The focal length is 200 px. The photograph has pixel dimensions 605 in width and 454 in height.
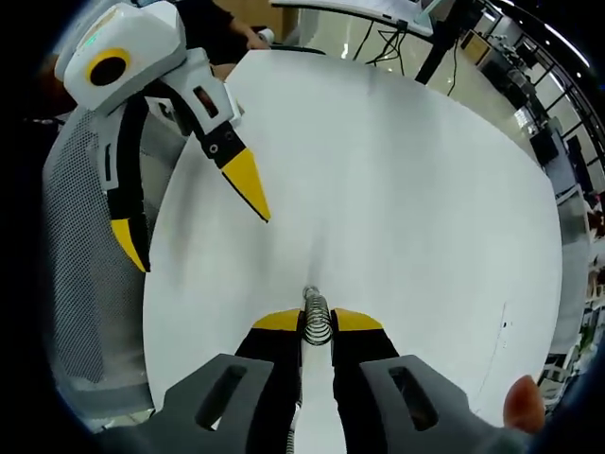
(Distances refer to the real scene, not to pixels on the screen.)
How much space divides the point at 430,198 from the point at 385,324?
17.4 cm

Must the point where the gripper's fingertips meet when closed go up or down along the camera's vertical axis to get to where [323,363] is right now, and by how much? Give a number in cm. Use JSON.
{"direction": "down", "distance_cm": 8.6}

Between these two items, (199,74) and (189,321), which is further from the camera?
(189,321)

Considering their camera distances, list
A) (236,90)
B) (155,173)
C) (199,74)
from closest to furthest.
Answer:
(199,74)
(155,173)
(236,90)

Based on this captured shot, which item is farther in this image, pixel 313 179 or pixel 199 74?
pixel 313 179

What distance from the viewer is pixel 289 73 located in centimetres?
27.8

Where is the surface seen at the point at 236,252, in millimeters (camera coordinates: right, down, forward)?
(-77, 28, 199)

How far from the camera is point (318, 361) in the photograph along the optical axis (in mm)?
177

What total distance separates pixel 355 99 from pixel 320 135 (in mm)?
105

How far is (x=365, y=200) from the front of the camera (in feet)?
0.741

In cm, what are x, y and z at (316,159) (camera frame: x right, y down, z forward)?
(0.7, -7.9, 23.4)

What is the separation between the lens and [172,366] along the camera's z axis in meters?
0.154

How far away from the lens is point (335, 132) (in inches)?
9.73

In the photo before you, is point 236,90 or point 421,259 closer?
point 421,259

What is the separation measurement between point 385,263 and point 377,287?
1.09 inches

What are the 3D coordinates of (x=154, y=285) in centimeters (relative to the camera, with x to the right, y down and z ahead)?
(-18.7, 7.2, 17.9)

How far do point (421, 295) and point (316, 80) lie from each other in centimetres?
35.7

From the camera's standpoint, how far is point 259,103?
0.252m

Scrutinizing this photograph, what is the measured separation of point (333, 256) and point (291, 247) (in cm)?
4.4

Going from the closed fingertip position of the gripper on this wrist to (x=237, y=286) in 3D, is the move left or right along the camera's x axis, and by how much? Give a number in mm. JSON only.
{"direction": "left", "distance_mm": 79}

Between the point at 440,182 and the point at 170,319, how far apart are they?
0.400 meters

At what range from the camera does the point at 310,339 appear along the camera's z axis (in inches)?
3.89

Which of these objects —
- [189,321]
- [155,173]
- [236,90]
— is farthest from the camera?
[236,90]

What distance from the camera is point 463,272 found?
21.5 centimetres

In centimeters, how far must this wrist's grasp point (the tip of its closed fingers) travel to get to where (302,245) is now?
9.2

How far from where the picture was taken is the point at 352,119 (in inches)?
10.11

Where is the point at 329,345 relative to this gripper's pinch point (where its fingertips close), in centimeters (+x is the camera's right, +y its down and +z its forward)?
(1.6, 6.4, 5.6)
